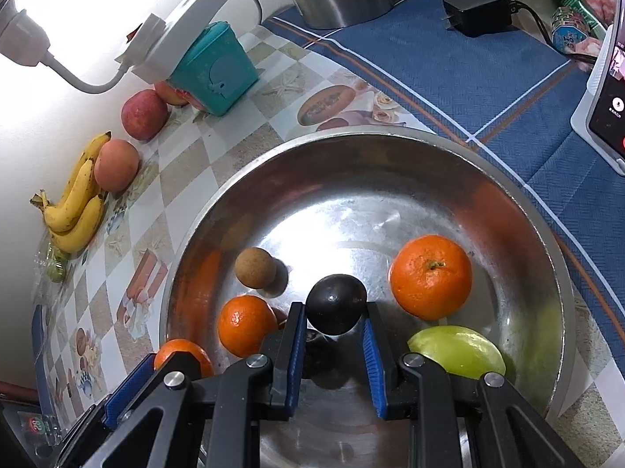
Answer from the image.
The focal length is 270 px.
Q: If the camera moved only as far as the brown round fruit at (255,267) is away, would it still fall short of the green fruit at (457,353)?
a) no
b) yes
A: a)
Q: If the dark plum is nudged a bit to the right in the camera view, does the horizontal gap between it and the green fruit at (457,353) shrink?
a) yes
b) no
A: a)
Q: Dragging the green fruit at (457,353) to the left in the image: toward the centre or away from the centre?
a) away from the centre
b) toward the centre
A: b)
Q: Would the brown round fruit at (255,267) need a longer hook than the green fruit at (457,353) to pull it in to the camera?
a) no
b) yes
A: b)
